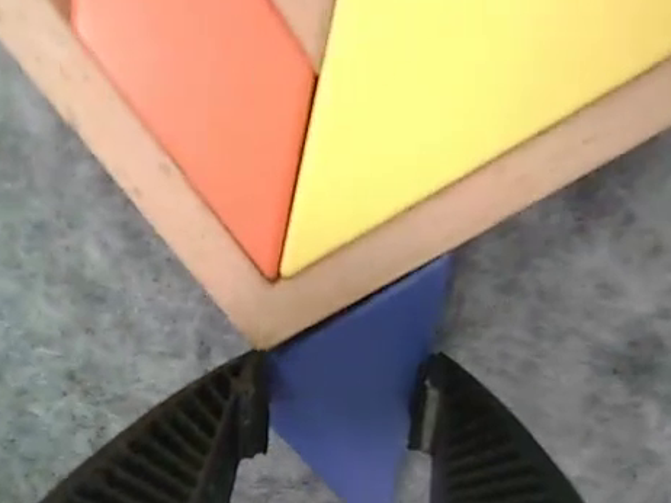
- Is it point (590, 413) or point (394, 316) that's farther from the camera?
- point (590, 413)
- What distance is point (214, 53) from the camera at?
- about 9.4 centimetres
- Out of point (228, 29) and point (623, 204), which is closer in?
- point (228, 29)
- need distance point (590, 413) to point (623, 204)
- about 4.4 centimetres
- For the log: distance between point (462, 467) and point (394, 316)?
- about 2.7 centimetres
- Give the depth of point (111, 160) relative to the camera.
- about 10.0 centimetres
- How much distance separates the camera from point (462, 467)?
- about 9.7 centimetres
